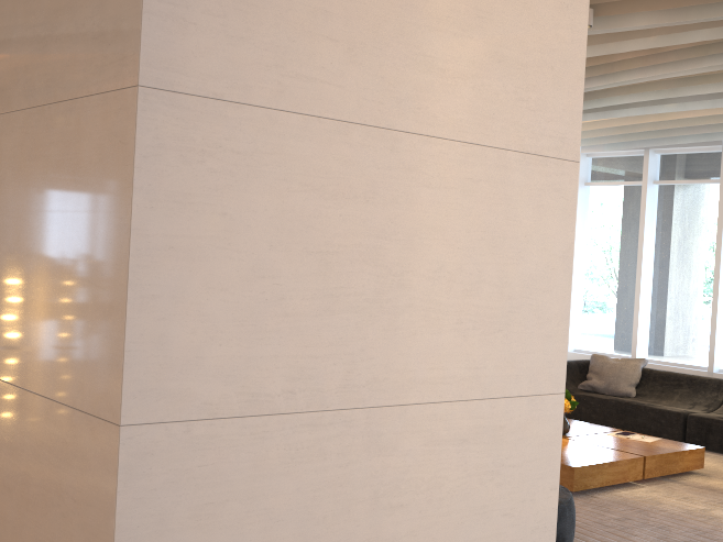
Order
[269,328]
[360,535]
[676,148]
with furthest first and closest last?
[676,148] → [360,535] → [269,328]

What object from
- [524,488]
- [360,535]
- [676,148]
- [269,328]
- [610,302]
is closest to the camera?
[269,328]

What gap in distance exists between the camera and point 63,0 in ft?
6.99

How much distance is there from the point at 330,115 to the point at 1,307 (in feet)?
3.02

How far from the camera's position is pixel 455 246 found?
232 centimetres

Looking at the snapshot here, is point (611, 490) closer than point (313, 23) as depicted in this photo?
No

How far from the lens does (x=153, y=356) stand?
1873 mm

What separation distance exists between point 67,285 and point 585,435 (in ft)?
20.9

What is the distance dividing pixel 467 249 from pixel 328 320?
0.43 meters

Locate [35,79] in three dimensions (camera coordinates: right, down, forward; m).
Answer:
(-0.72, -0.42, 2.24)

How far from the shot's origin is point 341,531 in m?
2.16

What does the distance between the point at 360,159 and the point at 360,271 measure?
24 cm

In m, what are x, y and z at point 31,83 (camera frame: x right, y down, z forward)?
(-0.73, -0.42, 2.26)

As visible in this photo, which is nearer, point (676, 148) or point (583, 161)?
point (676, 148)

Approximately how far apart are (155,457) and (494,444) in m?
0.92

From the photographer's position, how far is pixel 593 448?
729 centimetres

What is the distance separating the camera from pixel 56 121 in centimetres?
214

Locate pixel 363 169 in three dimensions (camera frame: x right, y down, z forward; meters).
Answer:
(0.01, -0.22, 2.15)

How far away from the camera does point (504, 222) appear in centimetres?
242

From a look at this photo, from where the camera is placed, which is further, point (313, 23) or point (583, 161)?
point (583, 161)

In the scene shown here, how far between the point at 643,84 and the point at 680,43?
8.97 feet

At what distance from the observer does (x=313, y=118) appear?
2.06 meters

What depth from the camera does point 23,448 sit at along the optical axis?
2221 millimetres
